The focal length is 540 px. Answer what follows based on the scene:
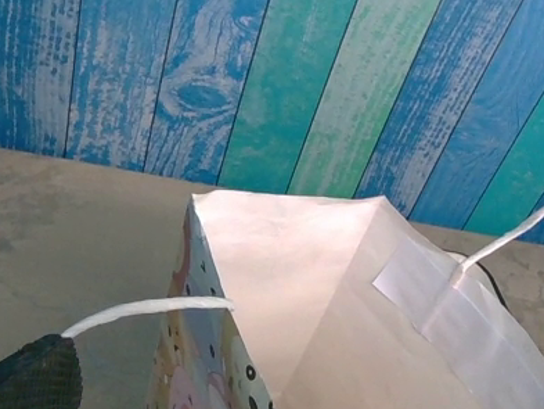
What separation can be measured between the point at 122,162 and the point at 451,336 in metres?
0.517

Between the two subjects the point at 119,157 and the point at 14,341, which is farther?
the point at 119,157

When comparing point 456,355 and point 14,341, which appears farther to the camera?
point 14,341

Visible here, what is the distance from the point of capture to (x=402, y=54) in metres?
0.632

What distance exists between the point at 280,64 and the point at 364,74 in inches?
4.12

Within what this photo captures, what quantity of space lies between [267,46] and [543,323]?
0.492m

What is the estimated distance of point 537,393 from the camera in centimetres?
24.2

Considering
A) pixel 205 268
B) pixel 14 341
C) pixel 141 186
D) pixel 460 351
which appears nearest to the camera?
pixel 205 268

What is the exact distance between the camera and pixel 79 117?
655mm

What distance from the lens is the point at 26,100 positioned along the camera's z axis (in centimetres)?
63.6

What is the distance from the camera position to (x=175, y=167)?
0.709m

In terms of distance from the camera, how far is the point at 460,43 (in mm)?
626

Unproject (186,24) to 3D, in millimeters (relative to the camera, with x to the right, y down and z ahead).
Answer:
(-94, -198, 594)

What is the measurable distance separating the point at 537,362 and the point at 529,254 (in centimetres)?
61.2

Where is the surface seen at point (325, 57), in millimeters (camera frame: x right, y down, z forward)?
(64, -174, 630)

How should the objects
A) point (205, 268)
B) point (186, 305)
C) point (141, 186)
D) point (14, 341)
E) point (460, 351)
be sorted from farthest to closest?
point (141, 186) → point (14, 341) → point (460, 351) → point (205, 268) → point (186, 305)

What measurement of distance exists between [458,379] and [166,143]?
493 millimetres

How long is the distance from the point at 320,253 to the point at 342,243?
1.4cm

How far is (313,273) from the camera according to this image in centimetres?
33.7

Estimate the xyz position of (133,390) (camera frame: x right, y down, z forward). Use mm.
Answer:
(-115, 155, 472)

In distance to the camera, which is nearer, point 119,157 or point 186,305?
point 186,305

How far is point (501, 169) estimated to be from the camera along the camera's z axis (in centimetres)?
75.0

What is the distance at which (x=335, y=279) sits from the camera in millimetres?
348
